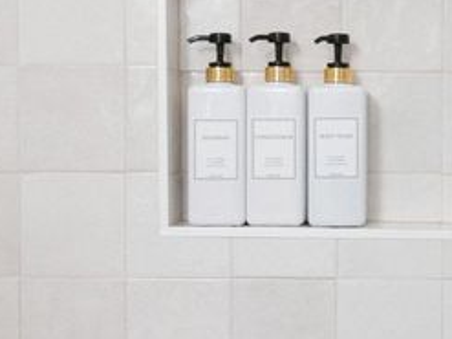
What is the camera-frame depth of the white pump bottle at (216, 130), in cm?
177.6
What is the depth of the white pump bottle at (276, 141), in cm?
177.5
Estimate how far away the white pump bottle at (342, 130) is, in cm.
177.1
